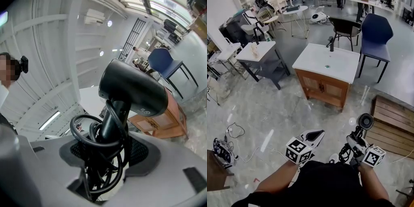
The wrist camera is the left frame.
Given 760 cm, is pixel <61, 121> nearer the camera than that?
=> yes
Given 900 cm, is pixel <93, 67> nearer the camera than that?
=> yes
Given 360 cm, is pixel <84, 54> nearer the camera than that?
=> no
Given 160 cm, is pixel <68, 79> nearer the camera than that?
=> no
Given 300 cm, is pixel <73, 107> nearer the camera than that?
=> no
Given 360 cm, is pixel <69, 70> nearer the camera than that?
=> yes
